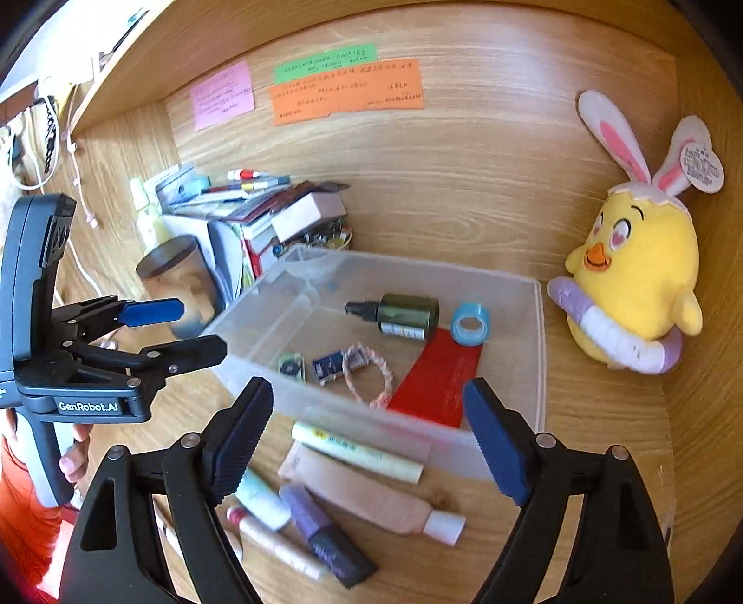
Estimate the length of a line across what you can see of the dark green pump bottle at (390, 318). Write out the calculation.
Actual span ≈ 4.0 cm
Endpoints: (389, 335), (394, 294)
Span in pixels = sqrt((394 - 389)^2 + (335 - 294)^2) = 41 px
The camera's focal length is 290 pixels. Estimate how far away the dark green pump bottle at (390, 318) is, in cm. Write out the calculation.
Distance = focal length * actual span / span in pixels = 290 * 4.0 / 41 = 28.3 cm
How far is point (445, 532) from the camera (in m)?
0.136
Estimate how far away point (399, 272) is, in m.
0.279
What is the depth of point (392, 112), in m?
0.279
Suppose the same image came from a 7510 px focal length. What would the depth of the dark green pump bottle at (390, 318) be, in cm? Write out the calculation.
Distance = focal length * actual span / span in pixels = 7510 * 4.0 / 41 = 732.7 cm
